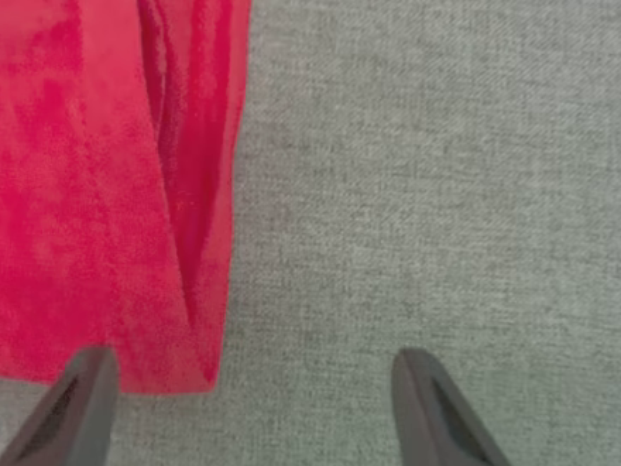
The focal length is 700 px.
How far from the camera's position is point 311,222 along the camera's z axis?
0.15 m

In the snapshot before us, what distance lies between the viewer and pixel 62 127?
0.413 ft

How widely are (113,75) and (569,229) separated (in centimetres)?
10.0

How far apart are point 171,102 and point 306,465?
80mm

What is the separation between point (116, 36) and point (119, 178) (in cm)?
2.5

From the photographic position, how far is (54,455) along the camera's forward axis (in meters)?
0.08

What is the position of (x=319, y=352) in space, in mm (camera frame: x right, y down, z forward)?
(2, 25, 148)

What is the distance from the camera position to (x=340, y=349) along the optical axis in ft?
0.49

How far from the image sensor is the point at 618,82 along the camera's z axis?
0.16 m

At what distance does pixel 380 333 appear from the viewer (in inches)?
5.88

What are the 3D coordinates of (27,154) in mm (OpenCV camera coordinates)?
(-53, -15, 127)

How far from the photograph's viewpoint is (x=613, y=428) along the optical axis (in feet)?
0.50

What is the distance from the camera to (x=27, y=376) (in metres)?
0.13

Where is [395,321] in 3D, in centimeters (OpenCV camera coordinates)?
(1.8, 1.9, 15.0)

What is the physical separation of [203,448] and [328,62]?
0.286ft

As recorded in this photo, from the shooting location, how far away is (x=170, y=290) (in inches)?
5.02

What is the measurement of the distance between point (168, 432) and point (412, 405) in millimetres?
67

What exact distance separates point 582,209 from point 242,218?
7.3 centimetres
